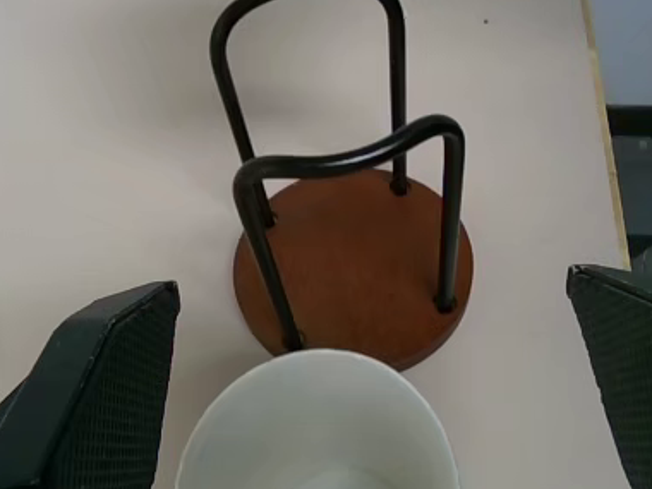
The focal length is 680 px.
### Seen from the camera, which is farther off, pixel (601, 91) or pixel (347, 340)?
pixel (601, 91)

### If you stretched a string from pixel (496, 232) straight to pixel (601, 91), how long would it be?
10.6 cm

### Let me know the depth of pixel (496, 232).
30.5 cm

